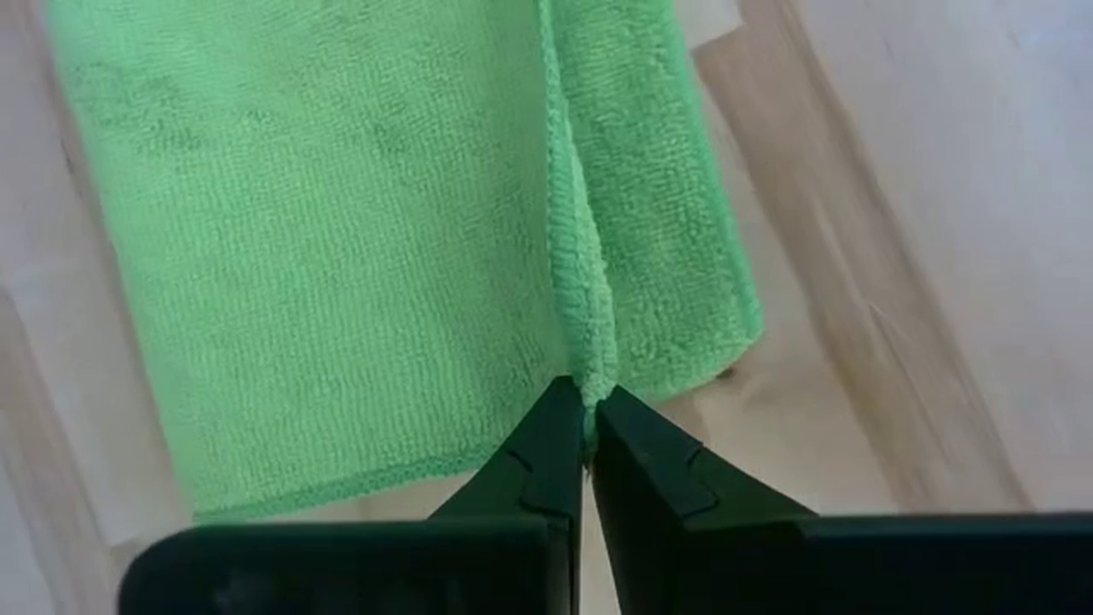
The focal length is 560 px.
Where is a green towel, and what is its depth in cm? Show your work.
Pixel: (422, 229)
Endpoints: (122, 274), (697, 108)
Span in the image = √((697 - 122)² + (274 - 108)²) = 598 px
Actual span ≈ 15.5 cm
Distance from the camera = focal length × actual span / span in the image = 560 × 15.5 / 598 = 14.5 cm
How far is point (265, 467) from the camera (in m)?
0.142
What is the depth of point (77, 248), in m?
0.164
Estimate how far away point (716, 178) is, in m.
0.126
